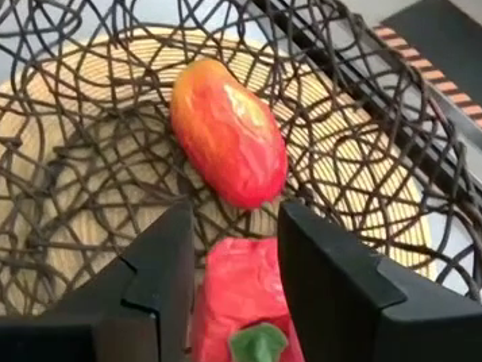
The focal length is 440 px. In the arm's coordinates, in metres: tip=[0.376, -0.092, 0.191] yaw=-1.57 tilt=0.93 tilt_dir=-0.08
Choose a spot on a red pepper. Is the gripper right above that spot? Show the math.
Red pepper: at (238, 295)
Spot straight below the gripper: (182, 345)
Error right in the image ≈ 0.020 m
Error up in the image ≈ 0.012 m
Image right, in the arm's axes = (cos(yaw), sin(yaw)) = (cos(-1.57), sin(-1.57)) = (0.001, -1.000)
Image up, in the arm's axes = (-sin(yaw), cos(yaw)) = (1.000, 0.001)
Move = error right × image right + error up × image up = 0.020 × (0.001, -1.000) + 0.012 × (1.000, 0.001) = (0.012, -0.020) m
New position = tip + move = (0.376, -0.092) + (0.012, -0.020) = (0.388, -0.112) m
Length of the move = √(0.012² + (-0.020)²) = 0.023 m
Lined up (within 0.02 m)? 0.023 ≥ 0.02, so no
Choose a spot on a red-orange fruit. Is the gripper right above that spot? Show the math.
Red-orange fruit: at (227, 131)
Spot straight below the gripper: (182, 345)
Error right in the image ≈ 0.020 m
Error up in the image ≈ 0.120 m
Image right, in the arm's axes = (cos(yaw), sin(yaw)) = (cos(-1.57), sin(-1.57)) = (0.001, -1.000)
Image up, in the arm's axes = (-sin(yaw), cos(yaw)) = (1.000, 0.001)
Move = error right × image right + error up × image up = 0.020 × (0.001, -1.000) + 0.120 × (1.000, 0.001) = (0.120, -0.020) m
New position = tip + move = (0.376, -0.092) + (0.120, -0.020) = (0.496, -0.112) m
Length of the move = √(0.120² + (-0.020)²) = 0.122 m
Lined up (within 0.02 m)? 0.122 ≥ 0.02, so no
